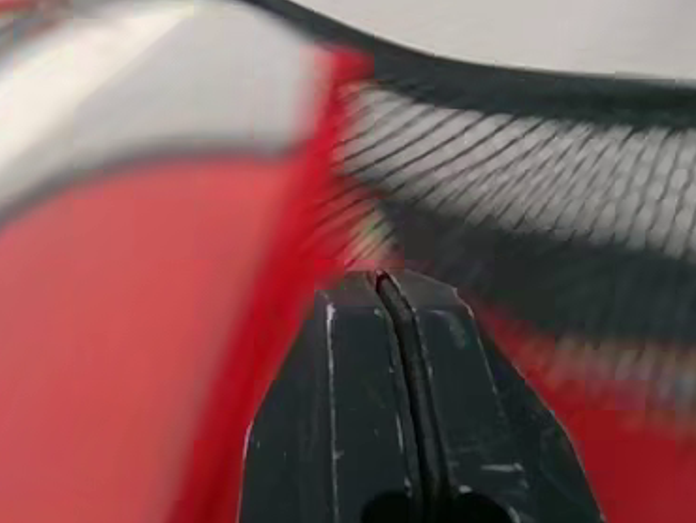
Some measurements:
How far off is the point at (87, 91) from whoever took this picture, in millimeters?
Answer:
About 363mm.
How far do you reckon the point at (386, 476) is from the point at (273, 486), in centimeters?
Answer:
About 0.9cm.
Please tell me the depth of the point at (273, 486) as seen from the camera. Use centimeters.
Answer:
About 6.1cm.
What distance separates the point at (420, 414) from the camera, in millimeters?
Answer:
About 67mm.
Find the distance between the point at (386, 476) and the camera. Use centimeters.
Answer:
About 6.1cm.
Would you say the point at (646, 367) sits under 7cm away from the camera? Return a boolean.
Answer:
False
